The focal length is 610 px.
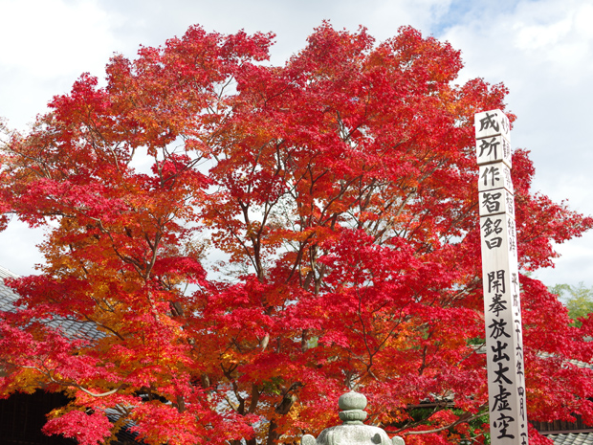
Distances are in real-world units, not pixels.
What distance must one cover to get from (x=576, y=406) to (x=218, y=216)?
9.13 meters

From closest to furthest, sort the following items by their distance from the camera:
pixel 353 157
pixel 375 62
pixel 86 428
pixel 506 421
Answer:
pixel 506 421, pixel 86 428, pixel 353 157, pixel 375 62

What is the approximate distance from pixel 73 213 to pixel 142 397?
9.53 metres

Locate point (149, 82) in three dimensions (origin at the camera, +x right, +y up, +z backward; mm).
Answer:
(-3289, 3129, -13758)

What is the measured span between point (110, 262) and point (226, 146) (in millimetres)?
3787

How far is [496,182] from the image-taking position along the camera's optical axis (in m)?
8.65

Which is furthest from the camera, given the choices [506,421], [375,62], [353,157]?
[375,62]

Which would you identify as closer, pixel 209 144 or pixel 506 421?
pixel 506 421

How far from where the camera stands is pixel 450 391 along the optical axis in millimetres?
12105

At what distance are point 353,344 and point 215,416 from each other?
3226 millimetres

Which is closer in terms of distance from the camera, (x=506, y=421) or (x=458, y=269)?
(x=506, y=421)

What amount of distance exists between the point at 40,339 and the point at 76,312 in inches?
52.0

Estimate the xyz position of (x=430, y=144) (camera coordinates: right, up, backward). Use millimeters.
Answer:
(3415, 1993, -15531)

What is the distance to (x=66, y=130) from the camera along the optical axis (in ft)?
46.0

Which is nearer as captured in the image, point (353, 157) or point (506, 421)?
point (506, 421)

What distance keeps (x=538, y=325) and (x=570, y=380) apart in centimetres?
118

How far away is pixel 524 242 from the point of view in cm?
1433

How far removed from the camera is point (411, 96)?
50.6 ft

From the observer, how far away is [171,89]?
46.3 ft

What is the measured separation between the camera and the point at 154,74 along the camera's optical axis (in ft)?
46.7

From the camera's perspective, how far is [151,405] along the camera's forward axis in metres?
12.0

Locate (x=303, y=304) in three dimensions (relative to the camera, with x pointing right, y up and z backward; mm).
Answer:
(150, -1713, -12757)

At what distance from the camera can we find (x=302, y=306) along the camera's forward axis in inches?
501
